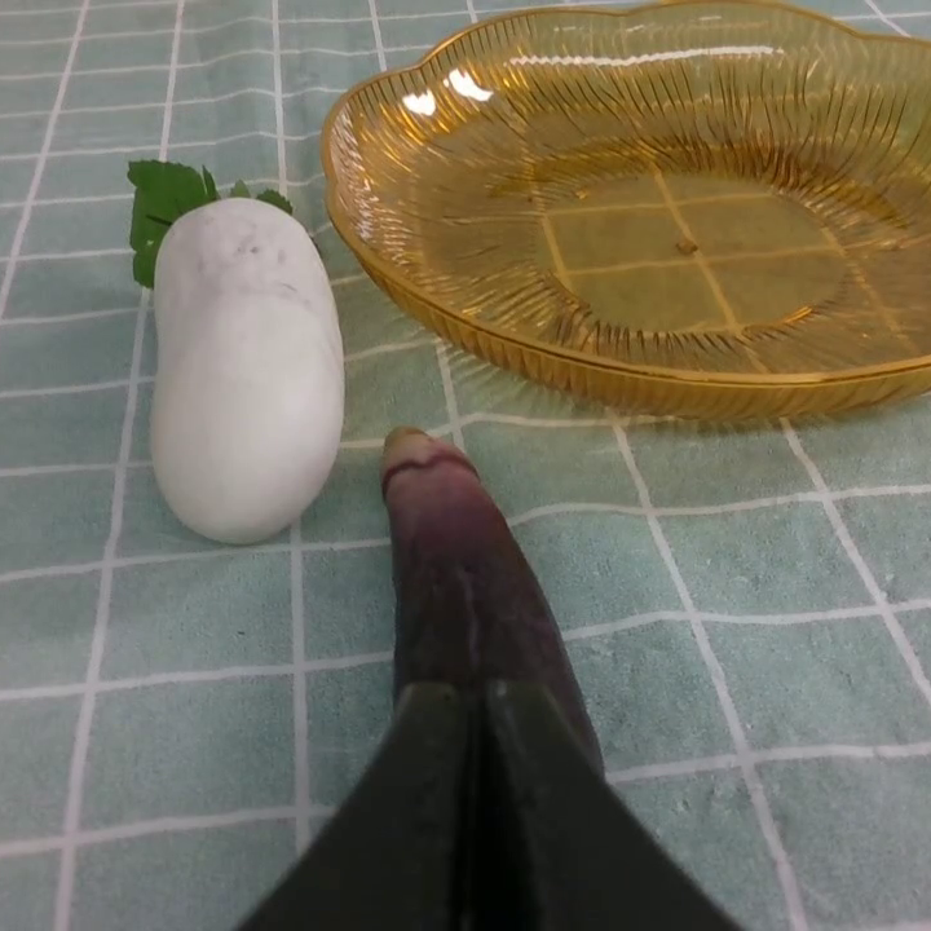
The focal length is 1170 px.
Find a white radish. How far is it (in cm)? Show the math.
Pixel: (251, 353)
Endpoints: (157, 369), (343, 372)
Size in the image = √((343 - 157)² + (372 - 369)²) = 186 px
True size ≈ 4.5 cm
Distance from the camera = focal length · true size / size in the image = 1170 · 4.5 / 186 = 28.3 cm
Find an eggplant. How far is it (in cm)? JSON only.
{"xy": [480, 638], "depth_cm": 22.9}
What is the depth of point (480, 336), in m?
0.315
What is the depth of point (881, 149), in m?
0.437
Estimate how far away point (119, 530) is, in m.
0.304
